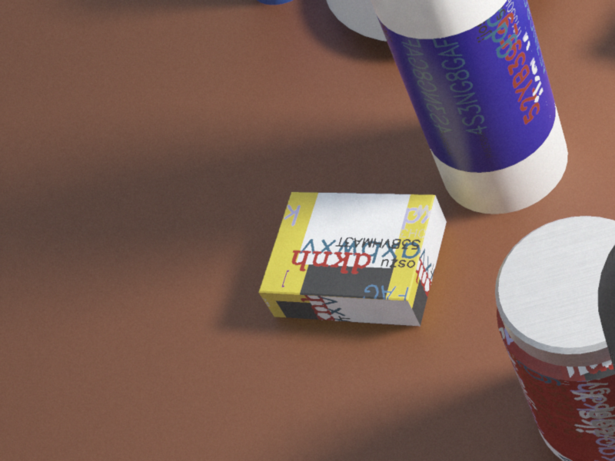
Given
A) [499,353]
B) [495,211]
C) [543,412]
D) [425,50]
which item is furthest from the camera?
[495,211]

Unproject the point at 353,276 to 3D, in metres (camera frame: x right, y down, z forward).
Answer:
(0.026, 0.026, 0.730)

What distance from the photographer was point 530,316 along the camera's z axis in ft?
1.861

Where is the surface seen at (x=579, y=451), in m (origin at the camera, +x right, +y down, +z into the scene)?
(0.131, 0.106, 0.624)

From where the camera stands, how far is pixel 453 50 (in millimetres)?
651

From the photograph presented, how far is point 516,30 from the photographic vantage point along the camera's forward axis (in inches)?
26.04

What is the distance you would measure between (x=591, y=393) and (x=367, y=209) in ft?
0.726

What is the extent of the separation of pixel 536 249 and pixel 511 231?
16.2cm

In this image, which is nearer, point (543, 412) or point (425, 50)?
point (543, 412)

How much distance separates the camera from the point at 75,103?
93.9cm

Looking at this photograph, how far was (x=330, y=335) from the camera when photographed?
0.747m

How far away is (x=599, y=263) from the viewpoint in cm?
57.1

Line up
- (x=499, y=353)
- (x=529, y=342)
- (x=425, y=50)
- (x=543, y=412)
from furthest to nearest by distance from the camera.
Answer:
1. (x=499, y=353)
2. (x=425, y=50)
3. (x=543, y=412)
4. (x=529, y=342)

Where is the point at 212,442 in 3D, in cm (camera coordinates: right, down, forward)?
(-5.3, 11.9, 73.0)

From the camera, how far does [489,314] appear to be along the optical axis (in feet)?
2.363

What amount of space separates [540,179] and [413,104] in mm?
89

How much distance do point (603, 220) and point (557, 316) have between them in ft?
0.174

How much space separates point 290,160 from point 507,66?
206 mm

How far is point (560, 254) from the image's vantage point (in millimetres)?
581

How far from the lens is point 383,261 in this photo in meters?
0.729

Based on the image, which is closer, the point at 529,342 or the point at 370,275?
the point at 529,342

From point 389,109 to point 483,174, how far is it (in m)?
0.124

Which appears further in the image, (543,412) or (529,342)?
(543,412)
